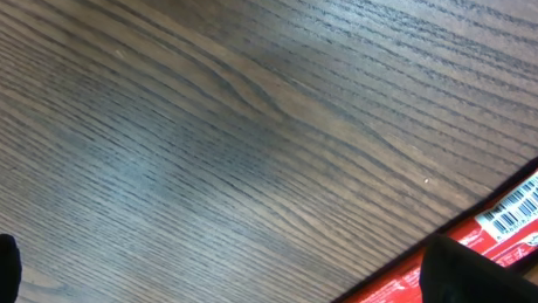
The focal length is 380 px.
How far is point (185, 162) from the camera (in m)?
0.179
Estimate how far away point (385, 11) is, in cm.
14.9
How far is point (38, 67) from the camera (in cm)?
16.9
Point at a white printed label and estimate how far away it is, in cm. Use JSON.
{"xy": [533, 197], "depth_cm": 16.3}
